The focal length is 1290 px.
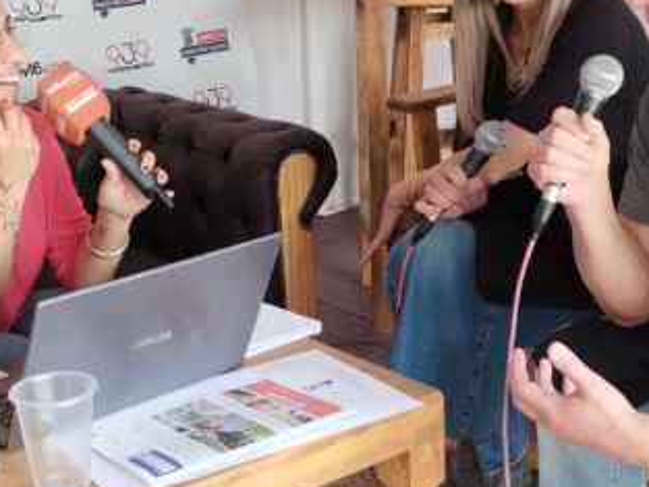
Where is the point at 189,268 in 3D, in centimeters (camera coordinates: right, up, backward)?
(-16, -3, -151)

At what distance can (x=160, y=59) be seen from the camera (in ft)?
13.3

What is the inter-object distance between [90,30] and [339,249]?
3.42 feet

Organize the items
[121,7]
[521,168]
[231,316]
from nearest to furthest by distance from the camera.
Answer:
[231,316]
[521,168]
[121,7]

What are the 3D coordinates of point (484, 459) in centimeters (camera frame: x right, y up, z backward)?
(28, -37, -222)

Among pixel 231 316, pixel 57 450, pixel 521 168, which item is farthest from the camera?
pixel 521 168

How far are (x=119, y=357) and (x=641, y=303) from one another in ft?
2.43

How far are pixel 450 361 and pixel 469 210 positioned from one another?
0.27m

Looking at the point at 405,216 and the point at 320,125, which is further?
the point at 320,125

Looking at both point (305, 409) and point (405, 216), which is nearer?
point (305, 409)

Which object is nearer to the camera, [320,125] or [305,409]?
[305,409]

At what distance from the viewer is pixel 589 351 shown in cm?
175

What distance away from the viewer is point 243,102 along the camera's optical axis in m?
4.27

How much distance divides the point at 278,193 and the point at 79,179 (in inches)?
20.7

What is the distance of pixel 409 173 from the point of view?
117 inches

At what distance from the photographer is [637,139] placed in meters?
1.80

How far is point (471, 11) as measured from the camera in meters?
2.35

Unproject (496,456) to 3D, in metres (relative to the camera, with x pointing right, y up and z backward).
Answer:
(0.30, -0.37, -2.22)

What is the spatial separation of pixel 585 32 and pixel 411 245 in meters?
0.47

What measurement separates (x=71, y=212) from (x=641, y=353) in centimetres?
107

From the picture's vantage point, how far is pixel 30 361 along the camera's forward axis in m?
1.44

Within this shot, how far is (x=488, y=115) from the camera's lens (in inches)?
93.1

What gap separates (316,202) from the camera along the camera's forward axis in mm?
2643
